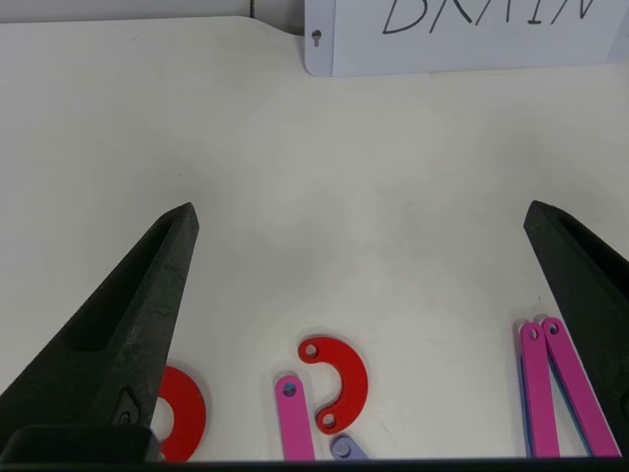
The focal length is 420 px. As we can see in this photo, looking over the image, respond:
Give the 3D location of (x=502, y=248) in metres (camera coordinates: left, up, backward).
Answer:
(-0.164, -0.011, -0.360)

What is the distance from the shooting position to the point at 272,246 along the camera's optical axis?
13.11 inches

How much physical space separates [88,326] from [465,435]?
31.2 centimetres

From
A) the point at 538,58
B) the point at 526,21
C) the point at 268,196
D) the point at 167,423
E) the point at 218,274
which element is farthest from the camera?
the point at 538,58

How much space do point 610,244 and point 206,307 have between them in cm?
36.2

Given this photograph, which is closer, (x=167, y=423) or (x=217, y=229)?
(x=167, y=423)

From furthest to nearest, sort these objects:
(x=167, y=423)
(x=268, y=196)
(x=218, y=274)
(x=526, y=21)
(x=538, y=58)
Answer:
(x=538, y=58) > (x=526, y=21) > (x=268, y=196) > (x=218, y=274) > (x=167, y=423)

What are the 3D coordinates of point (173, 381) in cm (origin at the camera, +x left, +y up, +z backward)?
(9.6, -10.0, -29.2)

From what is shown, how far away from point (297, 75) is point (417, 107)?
11.3 cm

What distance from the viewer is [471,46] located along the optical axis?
0.390 meters

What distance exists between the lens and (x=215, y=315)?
314 mm

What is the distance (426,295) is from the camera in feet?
1.115

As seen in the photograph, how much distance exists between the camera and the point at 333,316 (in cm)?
32.5

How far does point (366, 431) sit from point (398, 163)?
218 mm

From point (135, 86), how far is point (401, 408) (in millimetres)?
336

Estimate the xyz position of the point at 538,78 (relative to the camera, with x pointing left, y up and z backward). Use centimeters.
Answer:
(-22.8, 16.0, -41.6)

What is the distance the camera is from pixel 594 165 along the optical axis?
39.6cm

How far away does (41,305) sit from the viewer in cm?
30.2

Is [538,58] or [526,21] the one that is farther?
[538,58]

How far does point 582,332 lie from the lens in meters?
0.097

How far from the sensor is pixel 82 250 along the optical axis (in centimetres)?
31.6

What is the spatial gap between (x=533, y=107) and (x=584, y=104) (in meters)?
0.060

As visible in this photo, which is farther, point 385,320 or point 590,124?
point 590,124
